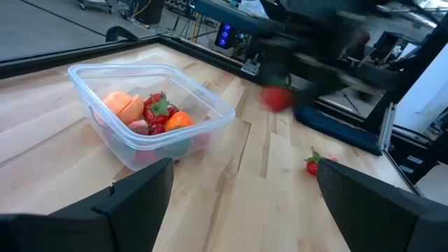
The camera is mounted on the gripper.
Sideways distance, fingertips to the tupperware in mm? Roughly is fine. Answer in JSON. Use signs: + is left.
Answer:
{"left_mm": 148}
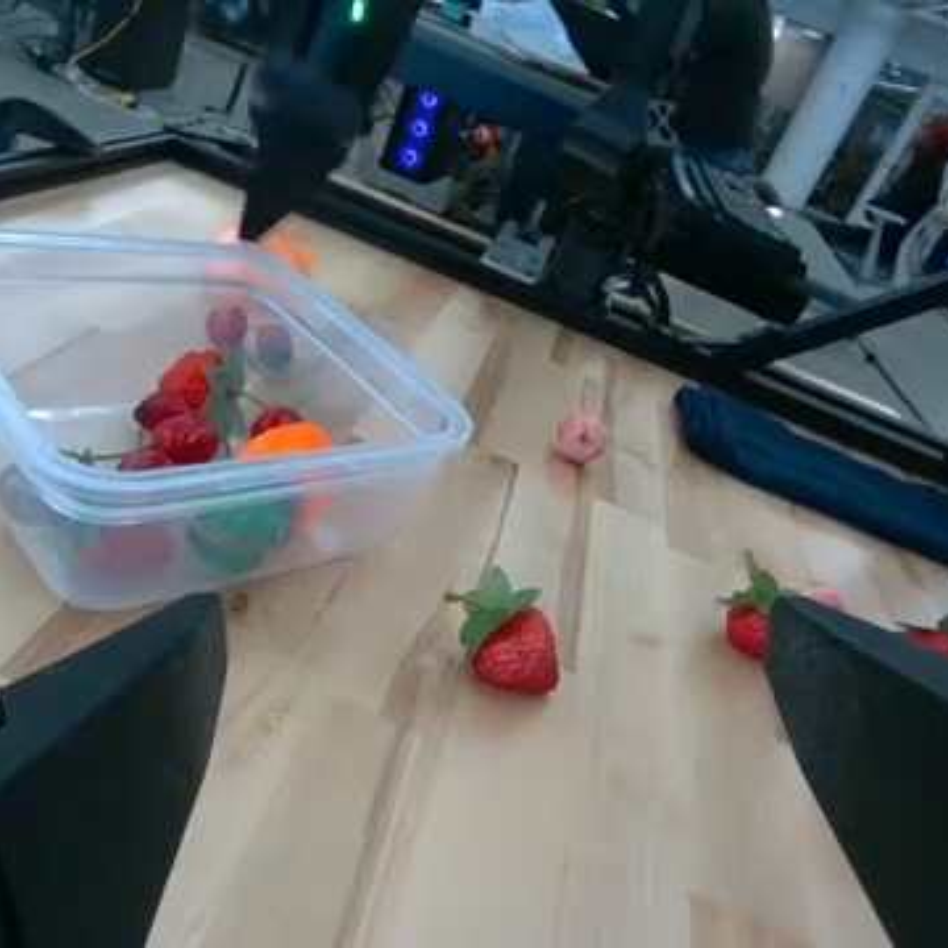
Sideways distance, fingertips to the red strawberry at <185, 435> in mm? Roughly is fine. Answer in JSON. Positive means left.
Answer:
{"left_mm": 114}
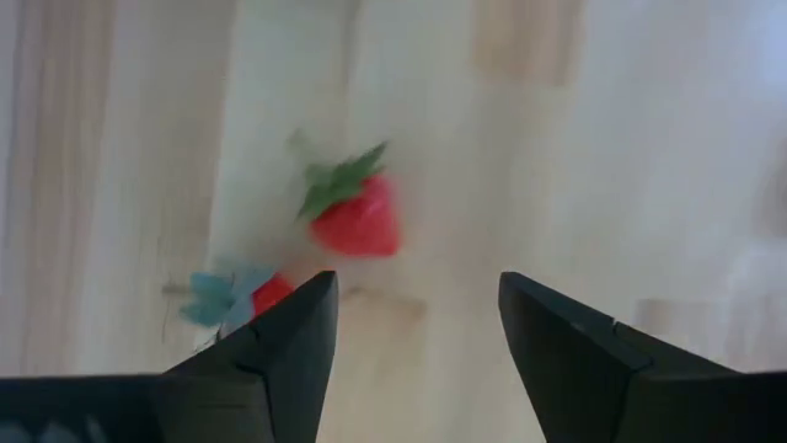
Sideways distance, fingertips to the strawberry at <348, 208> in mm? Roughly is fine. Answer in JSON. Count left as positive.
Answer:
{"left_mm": 28}
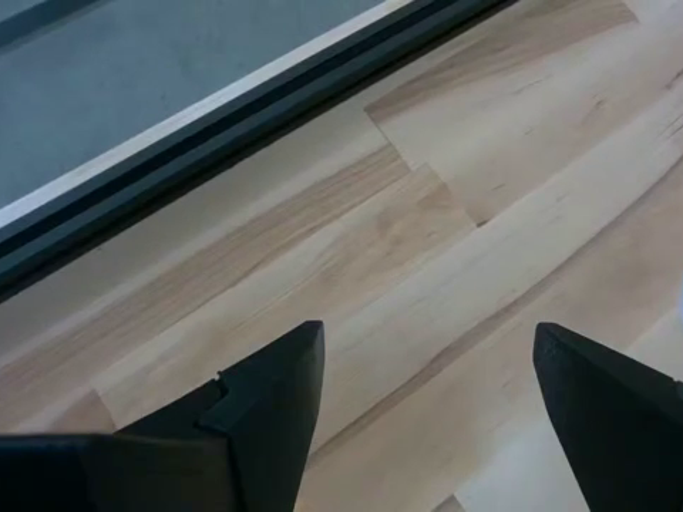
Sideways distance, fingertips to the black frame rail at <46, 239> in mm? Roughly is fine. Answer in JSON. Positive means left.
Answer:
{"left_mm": 193}
